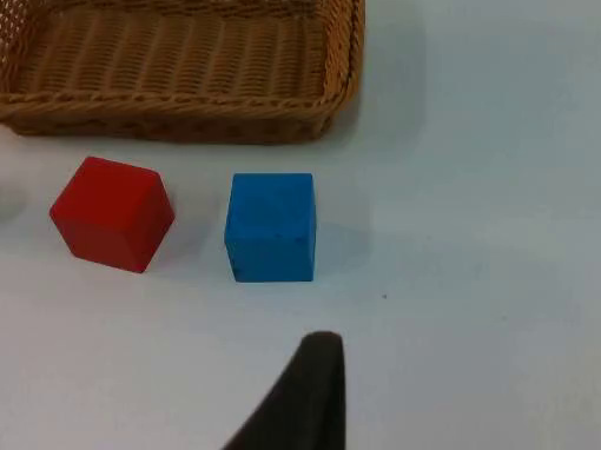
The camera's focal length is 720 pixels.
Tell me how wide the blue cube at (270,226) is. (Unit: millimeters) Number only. 52
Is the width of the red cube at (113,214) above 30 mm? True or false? true
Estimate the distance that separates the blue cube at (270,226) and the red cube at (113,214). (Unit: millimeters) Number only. 94
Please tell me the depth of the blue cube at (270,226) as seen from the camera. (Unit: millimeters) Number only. 417
